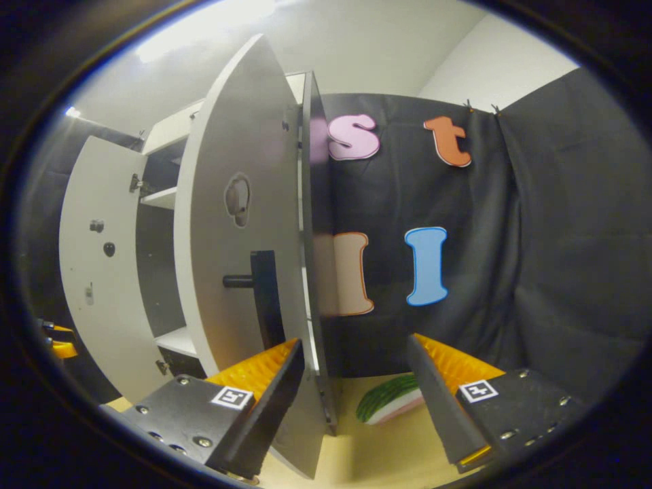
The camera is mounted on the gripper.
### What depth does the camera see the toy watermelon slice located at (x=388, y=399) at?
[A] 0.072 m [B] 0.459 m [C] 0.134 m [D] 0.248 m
B

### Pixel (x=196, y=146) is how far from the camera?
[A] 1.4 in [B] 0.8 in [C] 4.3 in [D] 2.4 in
C

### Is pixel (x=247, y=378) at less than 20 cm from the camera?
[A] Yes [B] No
A

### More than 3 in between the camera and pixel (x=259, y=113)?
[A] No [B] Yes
B

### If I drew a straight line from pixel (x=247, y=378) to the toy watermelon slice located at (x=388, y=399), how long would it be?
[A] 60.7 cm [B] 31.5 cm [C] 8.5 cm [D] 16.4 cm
A

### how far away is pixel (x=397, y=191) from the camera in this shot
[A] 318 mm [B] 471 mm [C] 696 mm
C

